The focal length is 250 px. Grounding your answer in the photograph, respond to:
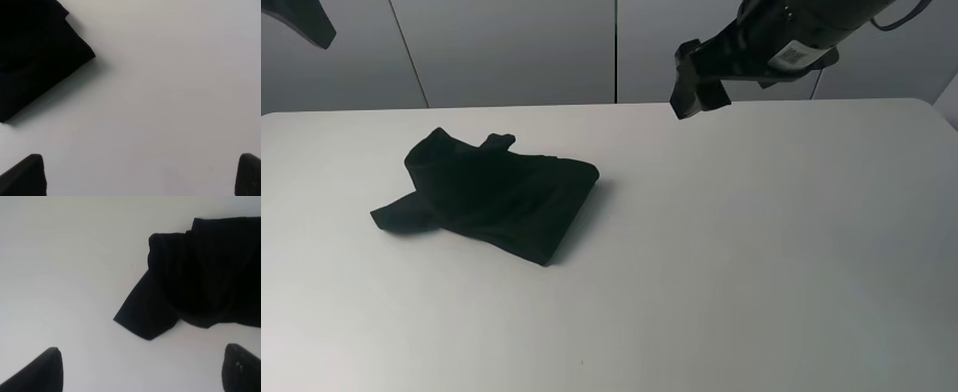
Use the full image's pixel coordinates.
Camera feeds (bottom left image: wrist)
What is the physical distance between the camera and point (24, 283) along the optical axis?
40.3 centimetres

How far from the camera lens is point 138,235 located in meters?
0.400

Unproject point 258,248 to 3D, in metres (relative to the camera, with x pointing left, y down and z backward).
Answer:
(-0.187, -0.063, -0.364)

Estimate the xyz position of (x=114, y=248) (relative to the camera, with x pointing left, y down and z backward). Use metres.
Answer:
(0.025, -0.072, -0.400)

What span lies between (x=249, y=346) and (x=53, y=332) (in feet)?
0.996

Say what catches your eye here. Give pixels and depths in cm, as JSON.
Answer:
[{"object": "clothes", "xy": [203, 282], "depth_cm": 37.0}]

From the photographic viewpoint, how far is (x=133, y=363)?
1.270 ft

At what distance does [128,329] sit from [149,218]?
0.596ft

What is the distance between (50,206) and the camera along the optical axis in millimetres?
409

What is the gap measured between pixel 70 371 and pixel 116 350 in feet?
0.258

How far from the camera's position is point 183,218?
400 millimetres

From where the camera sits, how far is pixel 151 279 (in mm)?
381

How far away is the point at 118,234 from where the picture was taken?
40.2cm

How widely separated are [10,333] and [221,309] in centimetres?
32.9

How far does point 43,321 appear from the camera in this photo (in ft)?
1.305
